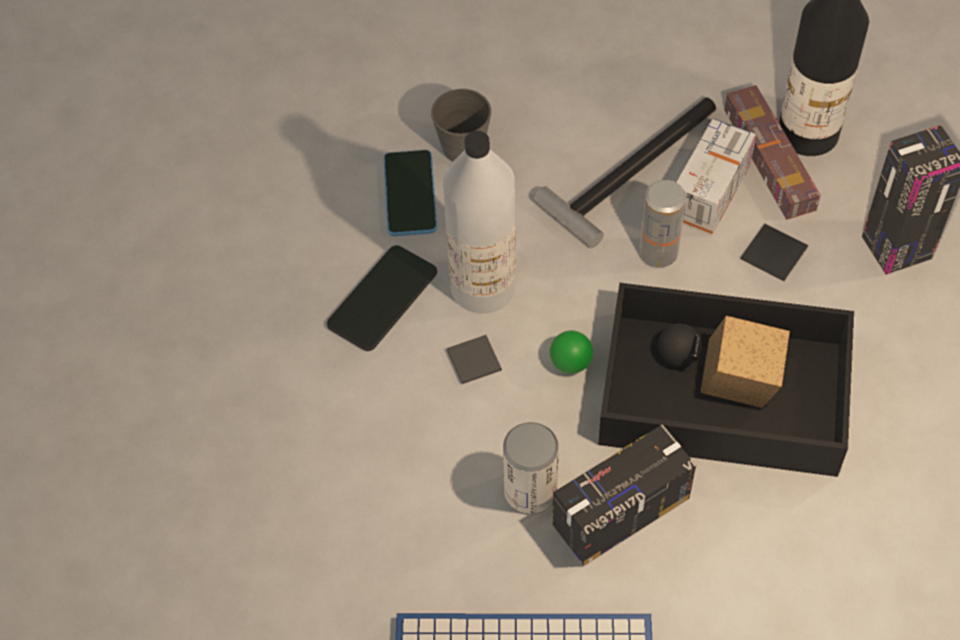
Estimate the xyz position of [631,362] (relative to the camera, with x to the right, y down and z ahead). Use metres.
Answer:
(0.197, 0.055, 2.054)

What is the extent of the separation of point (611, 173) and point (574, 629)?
26.33 inches

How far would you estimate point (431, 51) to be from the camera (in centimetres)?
235.5

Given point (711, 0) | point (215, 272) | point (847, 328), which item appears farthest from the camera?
point (711, 0)

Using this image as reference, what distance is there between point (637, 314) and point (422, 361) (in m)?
0.290

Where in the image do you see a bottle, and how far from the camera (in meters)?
(480, 227), 1.938 meters

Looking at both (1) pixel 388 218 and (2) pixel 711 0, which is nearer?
(1) pixel 388 218

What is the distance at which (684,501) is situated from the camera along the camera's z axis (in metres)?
1.946

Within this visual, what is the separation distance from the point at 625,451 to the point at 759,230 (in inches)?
17.44

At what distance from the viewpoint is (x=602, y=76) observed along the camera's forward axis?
2.320m

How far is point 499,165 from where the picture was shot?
6.235ft

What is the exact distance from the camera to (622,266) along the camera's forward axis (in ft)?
7.017

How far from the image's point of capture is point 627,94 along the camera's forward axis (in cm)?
230.1

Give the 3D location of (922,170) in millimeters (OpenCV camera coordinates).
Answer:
(548, -185, 1953)

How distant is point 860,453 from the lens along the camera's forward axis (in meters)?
1.978

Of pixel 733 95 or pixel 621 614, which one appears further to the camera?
pixel 733 95

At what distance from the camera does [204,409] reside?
2.036 m

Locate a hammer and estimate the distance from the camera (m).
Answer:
(618, 176), 2.190 m

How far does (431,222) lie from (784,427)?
55.7 cm
